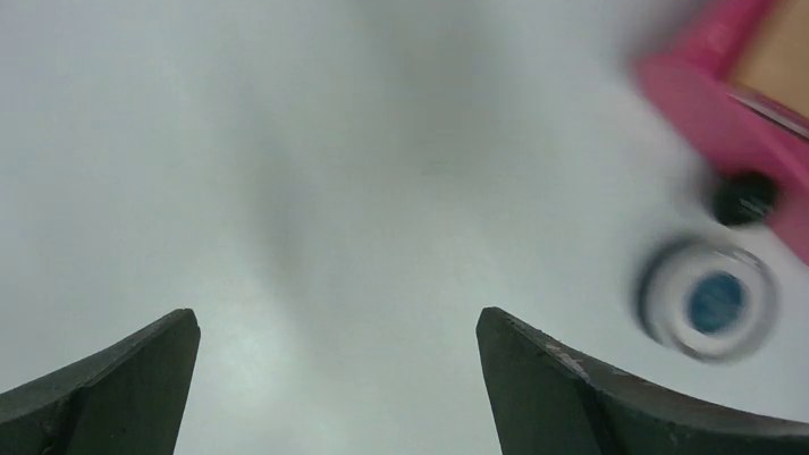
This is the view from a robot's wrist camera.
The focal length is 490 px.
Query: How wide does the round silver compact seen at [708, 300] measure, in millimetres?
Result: 84 millimetres.
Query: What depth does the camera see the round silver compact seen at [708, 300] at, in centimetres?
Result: 27.6 centimetres.
